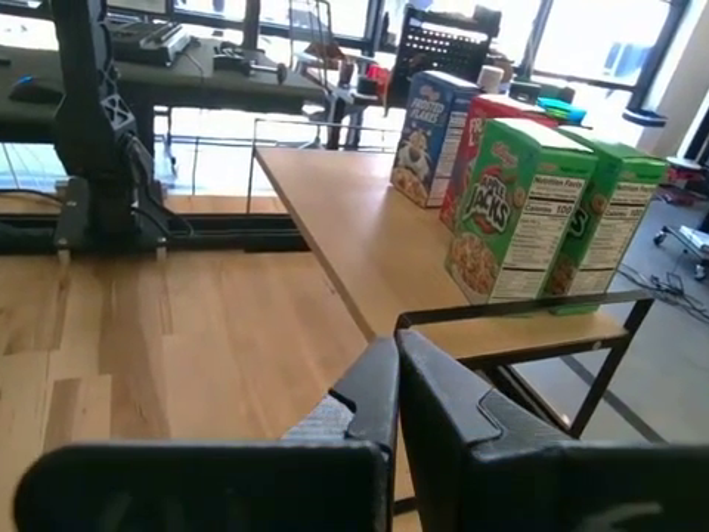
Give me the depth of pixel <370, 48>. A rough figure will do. 3.5 meters
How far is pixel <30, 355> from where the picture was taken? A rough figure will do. 0.4 meters
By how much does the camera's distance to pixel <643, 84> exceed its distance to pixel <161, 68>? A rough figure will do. 3.7 meters
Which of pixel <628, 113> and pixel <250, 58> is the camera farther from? Pixel <628, 113>
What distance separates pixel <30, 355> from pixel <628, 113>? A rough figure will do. 5.4 meters
